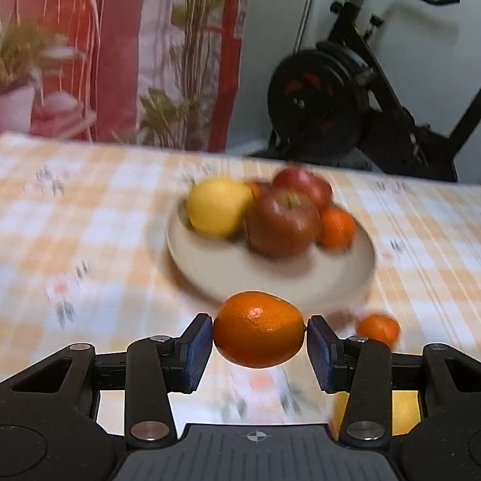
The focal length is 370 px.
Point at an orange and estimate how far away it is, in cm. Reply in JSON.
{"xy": [259, 329], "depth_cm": 14.1}
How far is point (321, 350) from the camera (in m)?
0.118
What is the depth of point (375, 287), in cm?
33.8
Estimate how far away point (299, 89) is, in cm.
139.5
